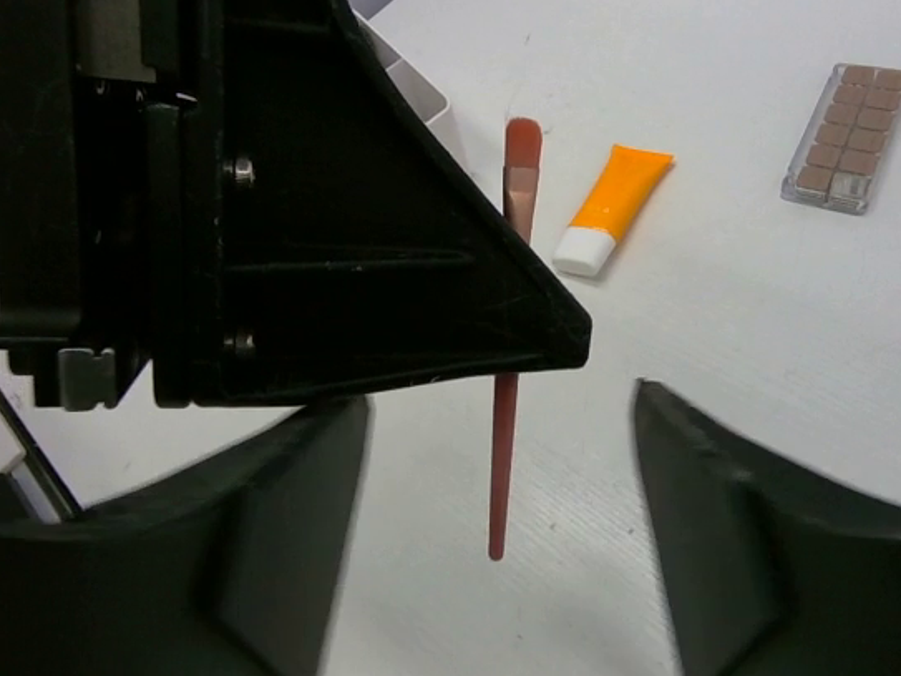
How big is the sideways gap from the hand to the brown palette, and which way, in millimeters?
210 millimeters right
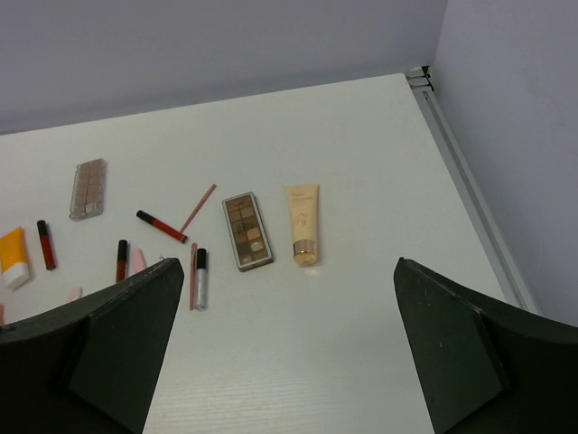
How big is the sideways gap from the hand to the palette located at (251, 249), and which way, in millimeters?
51 millimeters left
